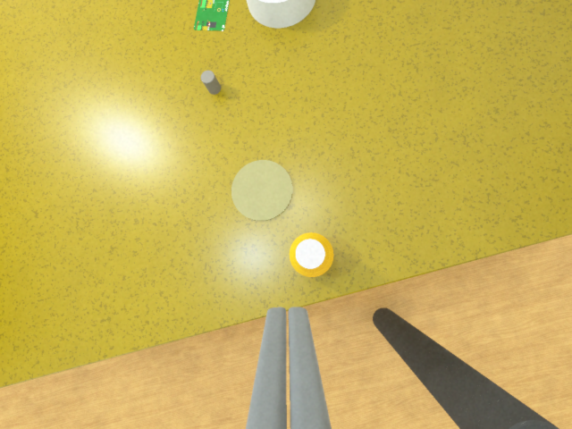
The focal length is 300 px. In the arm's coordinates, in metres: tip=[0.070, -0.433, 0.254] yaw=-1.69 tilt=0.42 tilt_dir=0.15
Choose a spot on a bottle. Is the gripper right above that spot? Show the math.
Bottle: at (311, 255)
Spot straight below the gripper: (311, 276)
Gap right in the picture: about 0.001 m
Gap up in the picture: about 0.023 m
Picture right, in the arm's axes = (cos(yaw), sin(yaw)) = (cos(-1.69), sin(-1.69)) = (-0.119, -0.993)
Picture up, in the arm's axes = (-sin(yaw), cos(yaw)) = (0.993, -0.119)
Move = gap right * picture right + gap up * picture up = 0.001 * (-0.119, -0.993) + 0.023 * (0.993, -0.119) = (0.023, -0.004) m
Target = tip + move = (0.070, -0.433) + (0.023, -0.004) = (0.093, -0.437) m
Distance to move = sqrt(0.023^2 + (-0.004)^2) = 0.023 m
Lined up (within 0.02 m)? 0.023 >= 0.02, so no
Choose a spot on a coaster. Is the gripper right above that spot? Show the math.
Coaster: at (262, 190)
Spot straight below the gripper: (311, 276)
Gap right in the picture: about -0.073 m
Gap up in the picture: about 0.120 m
Picture right, in the arm's axes = (cos(yaw), sin(yaw)) = (cos(-1.69), sin(-1.69)) = (-0.119, -0.993)
Picture up, in the arm's axes = (-sin(yaw), cos(yaw)) = (0.993, -0.119)
Move = gap right * picture right + gap up * picture up = -0.073 * (-0.119, -0.993) + 0.120 * (0.993, -0.119) = (0.128, 0.058) m
Target = tip + move = (0.070, -0.433) + (0.128, 0.058) = (0.198, -0.375) m
Distance to move = sqrt(0.128^2 + 0.058^2) = 0.141 m
Lined up (within 0.02 m)? 0.141 >= 0.02, so no
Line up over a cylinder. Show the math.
Cylinder: at (211, 82)
Spot straight below the gripper: (311, 276)
Gap right in the picture: about -0.147 m
Gap up in the picture: about 0.284 m
Picture right, in the arm's axes = (cos(yaw), sin(yaw)) = (cos(-1.69), sin(-1.69)) = (-0.119, -0.993)
Picture up, in the arm's axes = (-sin(yaw), cos(yaw)) = (0.993, -0.119)
Move = gap right * picture right + gap up * picture up = -0.147 * (-0.119, -0.993) + 0.284 * (0.993, -0.119) = (0.300, 0.112) m
Target = tip + move = (0.070, -0.433) + (0.300, 0.112) = (0.370, -0.321) m
Distance to move = sqrt(0.300^2 + 0.112^2) = 0.320 m
Lined up to begin with (within 0.02 m)? 0.320 >= 0.02, so no
